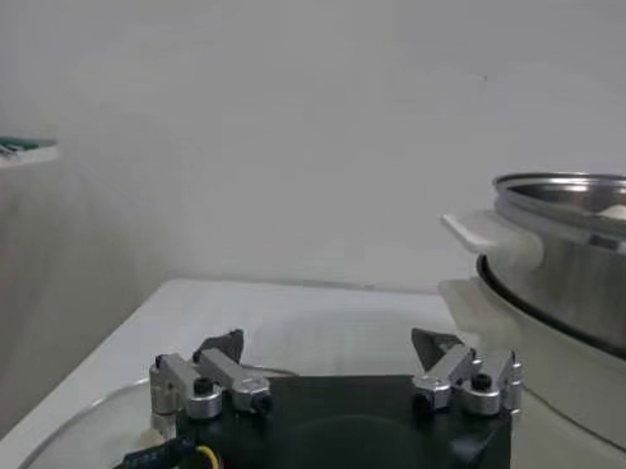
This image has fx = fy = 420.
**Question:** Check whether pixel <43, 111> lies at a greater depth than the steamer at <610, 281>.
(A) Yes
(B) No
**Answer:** (A) Yes

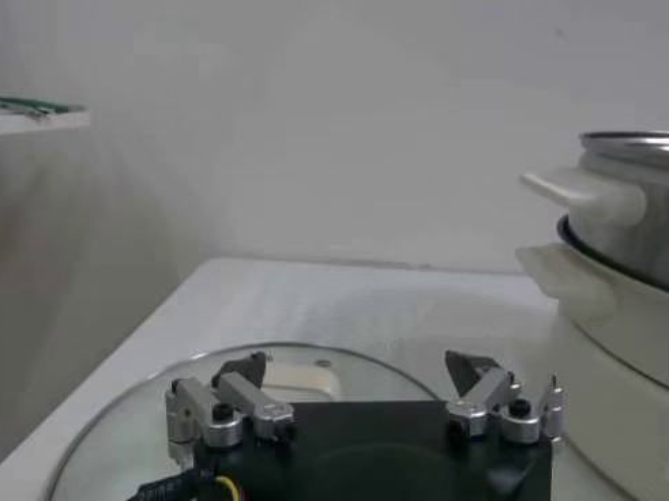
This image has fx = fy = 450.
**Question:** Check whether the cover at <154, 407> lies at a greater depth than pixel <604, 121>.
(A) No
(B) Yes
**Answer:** (A) No

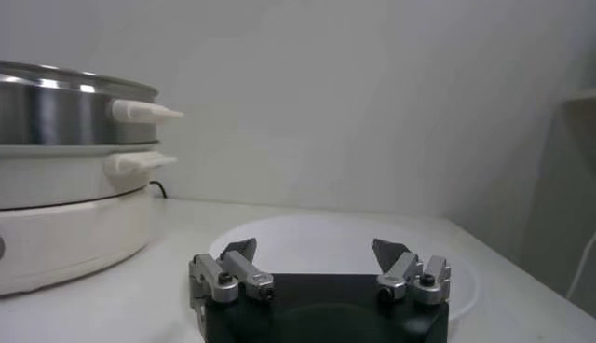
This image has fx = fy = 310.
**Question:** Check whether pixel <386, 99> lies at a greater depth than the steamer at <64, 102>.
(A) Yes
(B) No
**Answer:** (A) Yes

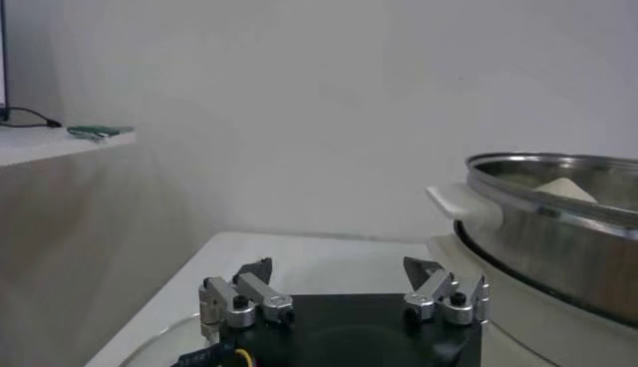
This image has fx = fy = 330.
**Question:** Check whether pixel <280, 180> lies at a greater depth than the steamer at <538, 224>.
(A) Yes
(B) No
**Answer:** (A) Yes

